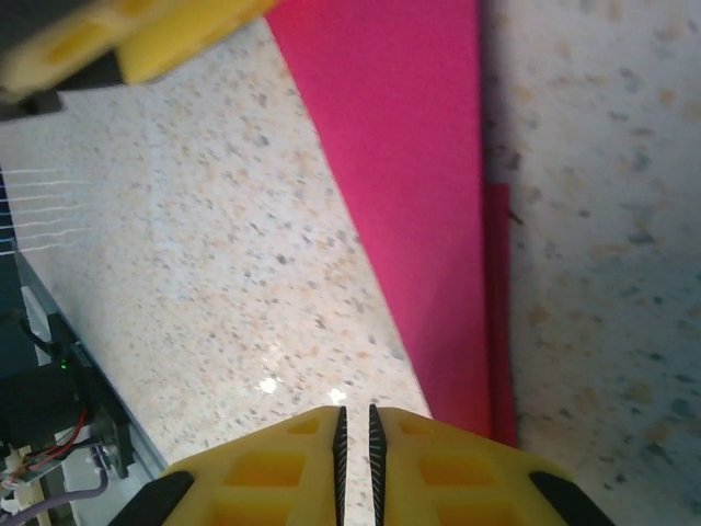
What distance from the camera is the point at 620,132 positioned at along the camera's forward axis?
0.07m

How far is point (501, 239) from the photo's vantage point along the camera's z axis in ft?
0.27

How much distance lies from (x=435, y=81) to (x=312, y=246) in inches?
2.29

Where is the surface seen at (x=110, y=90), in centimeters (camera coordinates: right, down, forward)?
(-12.1, -8.8, 21.2)

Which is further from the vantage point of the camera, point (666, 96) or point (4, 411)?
point (4, 411)

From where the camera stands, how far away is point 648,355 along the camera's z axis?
7.0 cm

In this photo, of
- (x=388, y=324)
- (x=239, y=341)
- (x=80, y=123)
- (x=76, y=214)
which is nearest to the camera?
(x=388, y=324)

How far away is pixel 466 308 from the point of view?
8.9 cm

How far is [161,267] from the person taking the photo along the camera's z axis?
213 mm

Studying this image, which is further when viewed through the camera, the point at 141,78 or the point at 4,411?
the point at 4,411

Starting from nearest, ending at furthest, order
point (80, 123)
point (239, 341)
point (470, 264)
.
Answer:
point (470, 264), point (239, 341), point (80, 123)

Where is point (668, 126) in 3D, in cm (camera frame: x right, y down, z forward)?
(4.6, -2.0, 6.1)

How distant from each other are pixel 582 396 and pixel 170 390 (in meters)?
0.23

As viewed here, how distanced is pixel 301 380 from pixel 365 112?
9.0 centimetres

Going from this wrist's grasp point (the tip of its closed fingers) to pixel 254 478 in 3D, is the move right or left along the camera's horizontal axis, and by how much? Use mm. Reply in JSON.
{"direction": "left", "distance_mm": 17}

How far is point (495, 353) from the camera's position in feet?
0.29

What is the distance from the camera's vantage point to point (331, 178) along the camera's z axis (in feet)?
0.37

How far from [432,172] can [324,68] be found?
40 mm

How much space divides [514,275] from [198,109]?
127mm

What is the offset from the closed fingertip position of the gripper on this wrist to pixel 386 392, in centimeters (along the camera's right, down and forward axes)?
(0.8, -0.1, 2.4)

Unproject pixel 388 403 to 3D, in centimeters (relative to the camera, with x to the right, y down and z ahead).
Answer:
(1.0, 3.7, 11.7)

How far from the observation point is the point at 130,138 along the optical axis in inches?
8.09

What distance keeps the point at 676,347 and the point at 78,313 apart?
434 millimetres

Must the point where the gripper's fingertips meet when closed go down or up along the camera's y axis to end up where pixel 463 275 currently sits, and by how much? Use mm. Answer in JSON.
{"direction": "up", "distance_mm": 33}

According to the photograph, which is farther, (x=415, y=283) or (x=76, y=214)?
(x=76, y=214)

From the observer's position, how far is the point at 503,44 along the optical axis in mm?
75

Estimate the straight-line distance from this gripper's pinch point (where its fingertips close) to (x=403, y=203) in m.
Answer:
0.05
